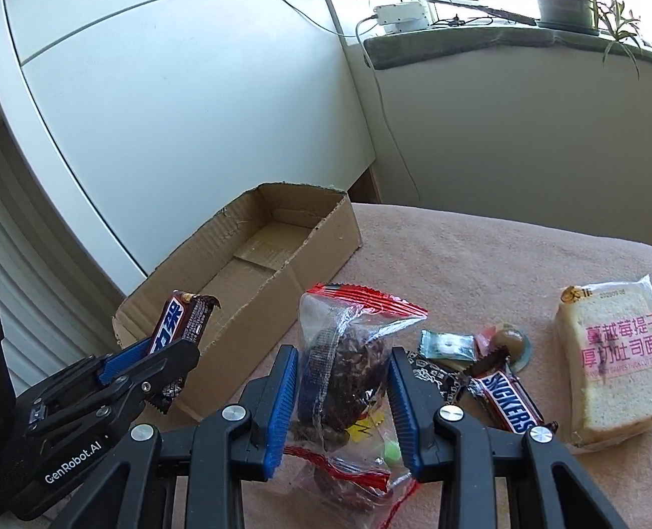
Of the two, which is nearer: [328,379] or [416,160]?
[328,379]

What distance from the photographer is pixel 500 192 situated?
0.62 metres

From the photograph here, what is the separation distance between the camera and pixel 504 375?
6.54 inches

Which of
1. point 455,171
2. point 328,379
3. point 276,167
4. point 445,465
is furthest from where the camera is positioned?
point 455,171

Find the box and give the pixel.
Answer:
[256, 281]

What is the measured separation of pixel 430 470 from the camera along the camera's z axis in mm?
60

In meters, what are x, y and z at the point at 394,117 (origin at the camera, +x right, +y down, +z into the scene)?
(0.159, -0.350, 0.658)

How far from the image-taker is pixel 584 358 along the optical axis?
0.14 m

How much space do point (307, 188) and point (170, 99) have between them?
0.24 metres

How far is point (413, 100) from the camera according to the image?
60.5 cm

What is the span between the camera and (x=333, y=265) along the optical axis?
30.6cm

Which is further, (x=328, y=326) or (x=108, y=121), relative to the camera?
(x=108, y=121)

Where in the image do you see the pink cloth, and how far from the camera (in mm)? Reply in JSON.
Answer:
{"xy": [487, 271], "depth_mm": 252}

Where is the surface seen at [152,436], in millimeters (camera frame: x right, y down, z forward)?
(-46, 44, 62)

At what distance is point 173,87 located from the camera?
0.34 meters

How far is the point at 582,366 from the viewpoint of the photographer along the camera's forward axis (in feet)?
0.44

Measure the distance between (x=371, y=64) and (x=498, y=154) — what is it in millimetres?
348

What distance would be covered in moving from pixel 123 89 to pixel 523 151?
720mm

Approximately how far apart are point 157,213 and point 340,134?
451 mm
